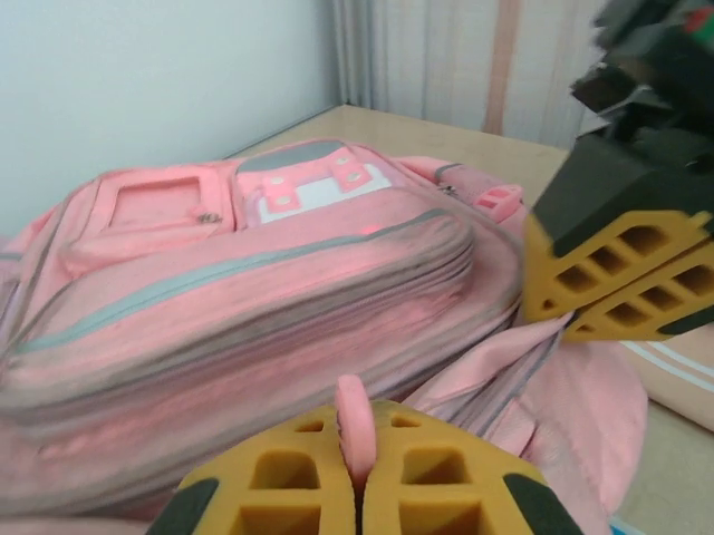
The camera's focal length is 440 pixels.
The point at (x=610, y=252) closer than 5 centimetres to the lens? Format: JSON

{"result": false}

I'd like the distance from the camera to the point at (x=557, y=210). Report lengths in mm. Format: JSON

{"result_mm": 127}

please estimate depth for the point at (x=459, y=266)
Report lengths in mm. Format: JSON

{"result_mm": 166}

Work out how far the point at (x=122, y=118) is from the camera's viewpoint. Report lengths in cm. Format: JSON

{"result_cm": 52.1}

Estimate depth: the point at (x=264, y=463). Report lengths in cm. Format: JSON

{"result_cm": 7.0}

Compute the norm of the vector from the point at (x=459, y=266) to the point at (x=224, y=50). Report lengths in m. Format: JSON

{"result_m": 0.573}

